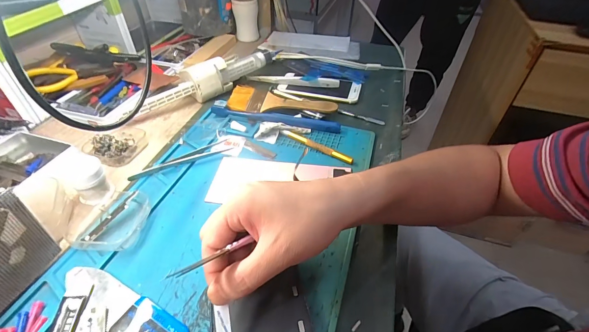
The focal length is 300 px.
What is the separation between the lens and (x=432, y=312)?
514 mm

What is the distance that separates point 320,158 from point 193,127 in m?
0.181

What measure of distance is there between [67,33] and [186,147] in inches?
14.40

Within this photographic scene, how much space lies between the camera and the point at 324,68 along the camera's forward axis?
21.13 inches

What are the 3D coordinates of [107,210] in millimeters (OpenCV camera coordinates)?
(-191, 45, 309)

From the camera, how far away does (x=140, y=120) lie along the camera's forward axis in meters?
0.448

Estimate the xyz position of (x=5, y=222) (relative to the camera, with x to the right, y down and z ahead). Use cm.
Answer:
(-22.0, 4.3, 23.0)

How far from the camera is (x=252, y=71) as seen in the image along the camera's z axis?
512mm

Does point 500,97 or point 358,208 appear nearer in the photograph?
point 358,208

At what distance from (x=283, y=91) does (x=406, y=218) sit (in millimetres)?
297

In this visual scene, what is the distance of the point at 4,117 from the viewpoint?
412 mm

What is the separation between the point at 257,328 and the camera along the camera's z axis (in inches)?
8.99

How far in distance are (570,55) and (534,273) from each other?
0.795 m

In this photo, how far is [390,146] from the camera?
40.1 cm

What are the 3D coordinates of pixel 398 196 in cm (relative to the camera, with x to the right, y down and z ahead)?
(8.7, 2.5, 25.1)

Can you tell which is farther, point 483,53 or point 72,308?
point 483,53

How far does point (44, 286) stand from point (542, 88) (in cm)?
93.6

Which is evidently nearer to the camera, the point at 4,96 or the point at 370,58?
the point at 4,96

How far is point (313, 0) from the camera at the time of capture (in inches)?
45.74

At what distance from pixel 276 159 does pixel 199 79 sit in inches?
7.21

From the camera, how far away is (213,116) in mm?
438

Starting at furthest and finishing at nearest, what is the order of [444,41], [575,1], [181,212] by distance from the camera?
[444,41]
[575,1]
[181,212]

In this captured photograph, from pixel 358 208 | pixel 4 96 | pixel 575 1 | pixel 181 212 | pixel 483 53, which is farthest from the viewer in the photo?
pixel 483 53
